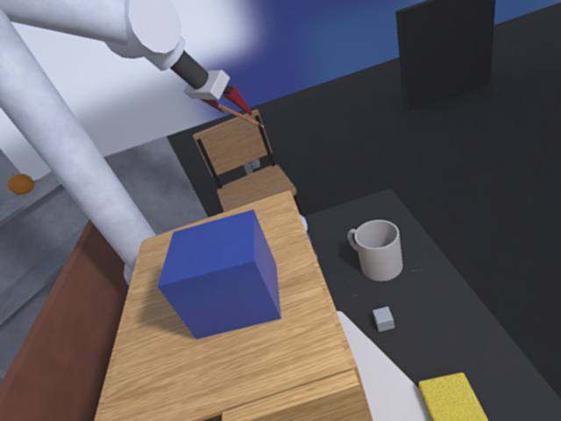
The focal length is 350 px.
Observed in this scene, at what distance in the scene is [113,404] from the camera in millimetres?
339

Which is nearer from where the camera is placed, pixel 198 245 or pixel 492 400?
pixel 198 245

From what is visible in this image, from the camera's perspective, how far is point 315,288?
38.3cm

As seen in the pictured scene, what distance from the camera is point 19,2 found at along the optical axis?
1.459 feet

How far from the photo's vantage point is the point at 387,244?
80.7 cm

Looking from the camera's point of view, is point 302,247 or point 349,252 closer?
point 302,247

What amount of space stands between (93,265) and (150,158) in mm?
765

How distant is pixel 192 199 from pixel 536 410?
1.362 metres

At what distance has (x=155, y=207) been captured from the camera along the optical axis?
5.162 ft

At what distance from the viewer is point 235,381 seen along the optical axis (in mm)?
322

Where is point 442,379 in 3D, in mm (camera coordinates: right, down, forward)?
(254, 266, 549)

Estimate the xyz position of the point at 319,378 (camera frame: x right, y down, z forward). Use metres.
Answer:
(0.034, 0.145, 0.303)

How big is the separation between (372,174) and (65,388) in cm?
249.0

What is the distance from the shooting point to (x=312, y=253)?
0.425 metres

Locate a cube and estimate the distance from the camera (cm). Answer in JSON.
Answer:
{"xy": [383, 318], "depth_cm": 65.7}

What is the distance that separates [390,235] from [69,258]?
2.252ft

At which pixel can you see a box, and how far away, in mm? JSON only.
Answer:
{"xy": [221, 275], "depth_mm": 320}

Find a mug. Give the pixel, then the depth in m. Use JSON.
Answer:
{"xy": [380, 258], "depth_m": 0.723}

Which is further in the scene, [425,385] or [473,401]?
[425,385]

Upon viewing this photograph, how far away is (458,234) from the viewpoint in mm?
2018
